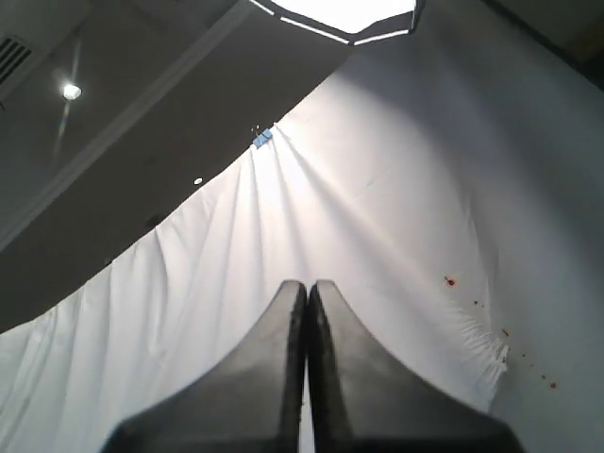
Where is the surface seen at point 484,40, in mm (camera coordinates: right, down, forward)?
(424, -389, 1085)

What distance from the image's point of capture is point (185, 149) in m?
3.44

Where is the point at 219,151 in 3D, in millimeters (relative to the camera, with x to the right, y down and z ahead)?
(-613, -426, 3485)

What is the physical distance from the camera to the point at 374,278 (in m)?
1.02

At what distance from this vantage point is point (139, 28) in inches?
130.03

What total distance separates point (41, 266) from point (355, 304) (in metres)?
3.40

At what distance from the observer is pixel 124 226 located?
3.67 m

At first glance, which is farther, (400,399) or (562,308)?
(562,308)

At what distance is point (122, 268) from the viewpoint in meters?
1.25

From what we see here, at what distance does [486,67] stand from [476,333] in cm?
59.0

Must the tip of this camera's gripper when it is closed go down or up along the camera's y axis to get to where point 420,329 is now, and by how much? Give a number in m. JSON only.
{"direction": "down", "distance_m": 0.217}

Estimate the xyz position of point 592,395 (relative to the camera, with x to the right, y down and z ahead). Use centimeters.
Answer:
(53.2, 34.3, 85.7)

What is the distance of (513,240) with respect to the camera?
96.6cm

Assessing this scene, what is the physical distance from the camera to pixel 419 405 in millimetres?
62

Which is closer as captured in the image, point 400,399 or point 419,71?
point 400,399

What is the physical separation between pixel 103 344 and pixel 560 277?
3.521 feet

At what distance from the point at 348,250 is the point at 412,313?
0.20 metres

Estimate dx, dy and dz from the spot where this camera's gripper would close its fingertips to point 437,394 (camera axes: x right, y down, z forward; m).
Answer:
(0.018, -0.007, -0.053)

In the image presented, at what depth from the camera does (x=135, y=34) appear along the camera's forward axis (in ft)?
10.85

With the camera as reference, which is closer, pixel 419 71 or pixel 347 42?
pixel 347 42

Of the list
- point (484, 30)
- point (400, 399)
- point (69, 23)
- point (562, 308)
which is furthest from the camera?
point (69, 23)

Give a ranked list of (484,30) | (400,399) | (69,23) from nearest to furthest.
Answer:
1. (400,399)
2. (484,30)
3. (69,23)

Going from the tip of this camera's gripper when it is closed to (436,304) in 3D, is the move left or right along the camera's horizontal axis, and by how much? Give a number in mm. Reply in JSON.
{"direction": "right", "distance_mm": 279}

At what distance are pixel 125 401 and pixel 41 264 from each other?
2.98m

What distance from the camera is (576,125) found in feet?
3.18

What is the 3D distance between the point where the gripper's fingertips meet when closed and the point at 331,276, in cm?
94.2

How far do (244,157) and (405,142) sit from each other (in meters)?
0.42
